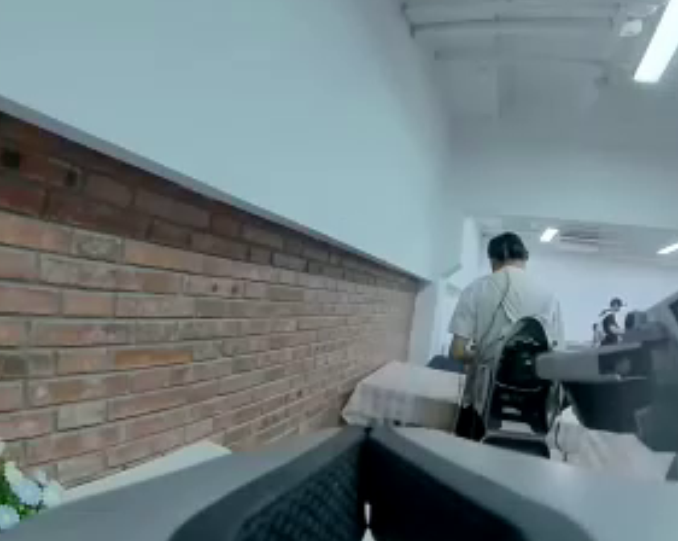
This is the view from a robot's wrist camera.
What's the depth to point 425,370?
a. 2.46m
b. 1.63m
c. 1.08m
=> a
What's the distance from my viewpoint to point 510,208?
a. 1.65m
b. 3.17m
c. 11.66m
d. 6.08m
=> b
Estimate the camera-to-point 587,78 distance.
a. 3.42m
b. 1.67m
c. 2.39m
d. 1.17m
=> c
